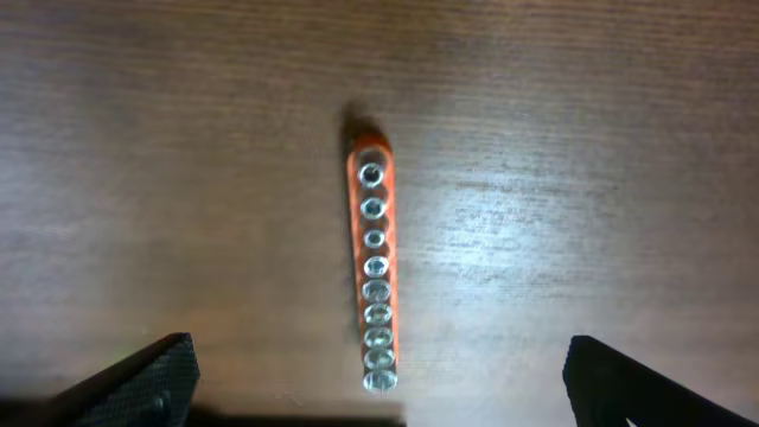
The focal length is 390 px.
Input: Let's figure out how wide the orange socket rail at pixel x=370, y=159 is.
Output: I'd say 1.7 cm.
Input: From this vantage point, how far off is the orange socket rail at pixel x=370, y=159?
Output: The depth is 13.3 cm.
